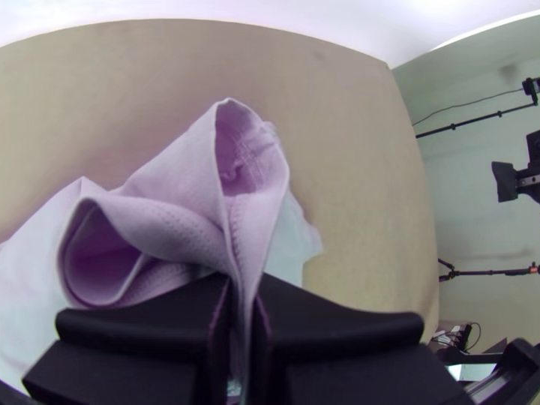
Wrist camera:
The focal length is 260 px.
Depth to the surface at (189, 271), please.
4.0in
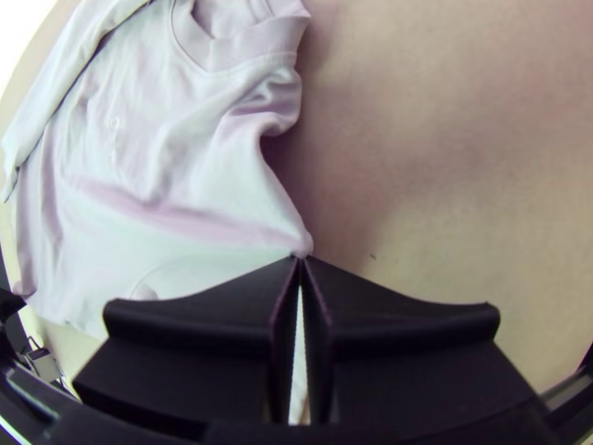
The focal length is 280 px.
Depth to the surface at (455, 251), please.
4.9in
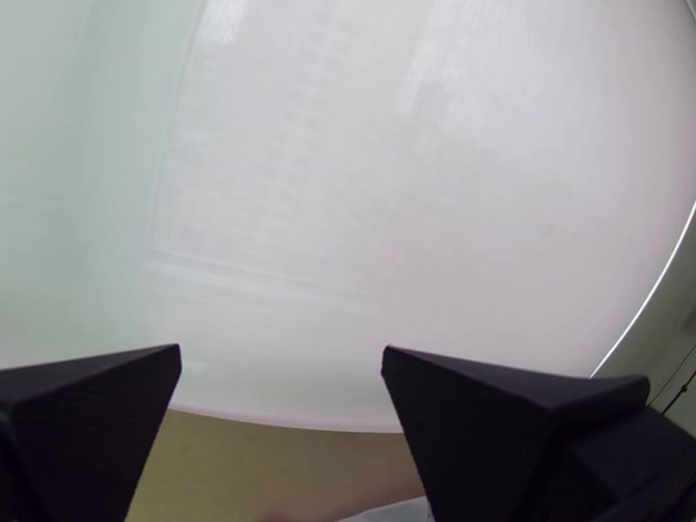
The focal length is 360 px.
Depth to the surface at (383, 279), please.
19.6in
